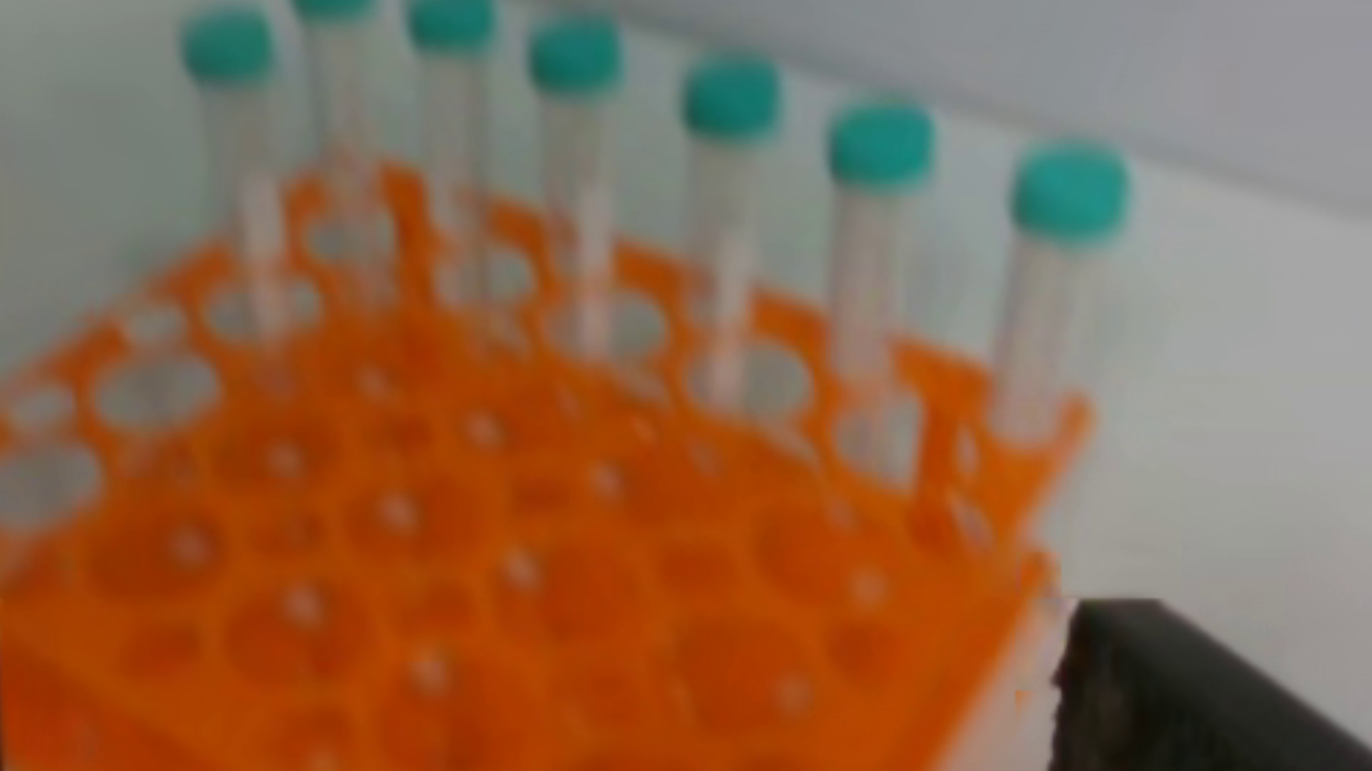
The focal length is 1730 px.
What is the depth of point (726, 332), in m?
0.387
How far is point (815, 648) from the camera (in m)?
0.333
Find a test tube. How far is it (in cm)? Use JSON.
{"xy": [1074, 182], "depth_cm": 32.6}
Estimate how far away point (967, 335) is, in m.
0.483
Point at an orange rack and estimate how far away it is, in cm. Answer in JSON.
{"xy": [478, 651], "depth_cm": 32.2}
